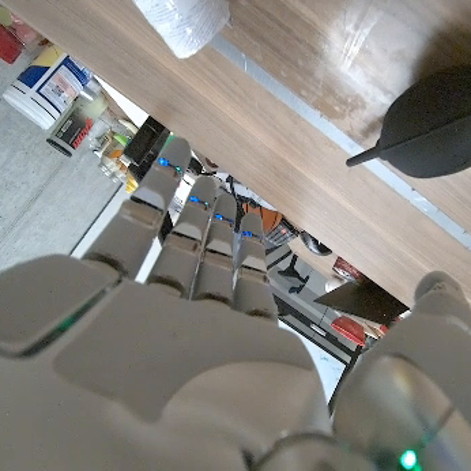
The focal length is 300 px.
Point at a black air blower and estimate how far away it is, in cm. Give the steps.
Position in the image: (462, 109)
Opposite edges: (416, 85), (470, 165)
Size in pixels = √((470 - 416)² + (165 - 85)²) = 97 px
Real size ≈ 4.7 cm
Distance = focal length · real size / size in pixels = 300 · 4.7 / 97 = 14.5 cm
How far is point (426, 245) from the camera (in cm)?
33.8
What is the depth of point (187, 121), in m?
0.424
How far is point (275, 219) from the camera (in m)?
0.826
